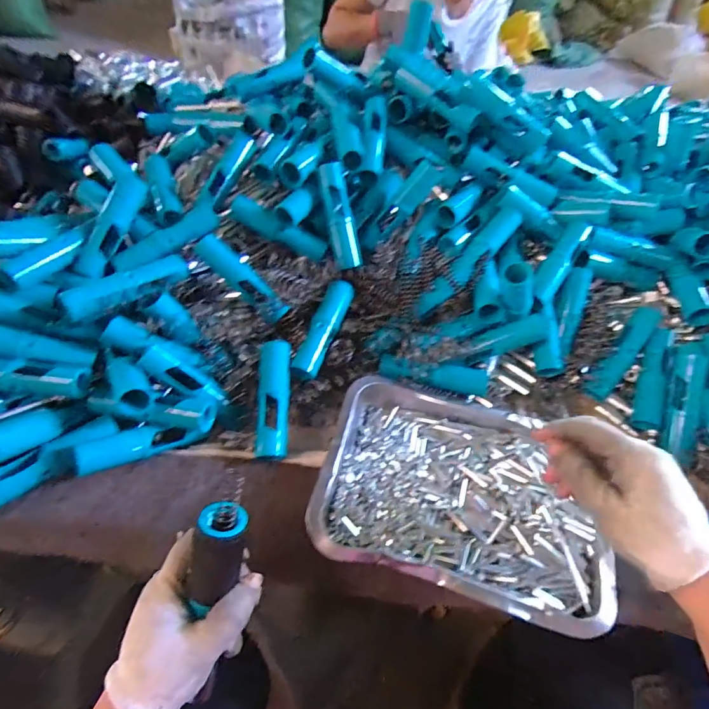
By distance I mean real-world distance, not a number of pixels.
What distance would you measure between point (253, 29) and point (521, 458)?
6.015 feet

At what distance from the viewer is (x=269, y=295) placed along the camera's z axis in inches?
18.67

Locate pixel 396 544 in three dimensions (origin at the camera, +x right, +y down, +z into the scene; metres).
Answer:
(0.036, 0.160, 0.359)

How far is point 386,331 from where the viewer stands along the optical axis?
0.50 metres

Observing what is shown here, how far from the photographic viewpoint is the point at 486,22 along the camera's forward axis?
1.39 meters

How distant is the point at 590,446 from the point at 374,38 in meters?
1.44

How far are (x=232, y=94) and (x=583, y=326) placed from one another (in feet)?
1.95

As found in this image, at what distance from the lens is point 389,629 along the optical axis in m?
0.76

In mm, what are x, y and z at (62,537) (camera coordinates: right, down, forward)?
(-248, 156, 362)

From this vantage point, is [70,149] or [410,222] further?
[70,149]

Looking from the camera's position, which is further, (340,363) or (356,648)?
(356,648)

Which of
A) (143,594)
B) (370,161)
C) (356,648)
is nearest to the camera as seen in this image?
(143,594)

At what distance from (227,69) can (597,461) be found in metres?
1.72

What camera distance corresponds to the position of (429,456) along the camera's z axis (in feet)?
1.36

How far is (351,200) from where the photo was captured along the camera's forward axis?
53.1 centimetres

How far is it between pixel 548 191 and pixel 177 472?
0.54m

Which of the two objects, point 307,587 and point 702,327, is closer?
point 702,327

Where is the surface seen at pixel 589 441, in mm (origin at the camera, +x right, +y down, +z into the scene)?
(169, 62, 305)

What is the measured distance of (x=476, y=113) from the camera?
21.23 inches

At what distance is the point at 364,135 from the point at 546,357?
1.133 ft

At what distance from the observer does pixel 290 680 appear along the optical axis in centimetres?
72.7

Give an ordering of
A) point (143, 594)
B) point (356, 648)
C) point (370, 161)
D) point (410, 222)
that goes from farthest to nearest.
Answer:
point (356, 648)
point (410, 222)
point (370, 161)
point (143, 594)

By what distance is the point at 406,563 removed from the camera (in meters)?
0.34
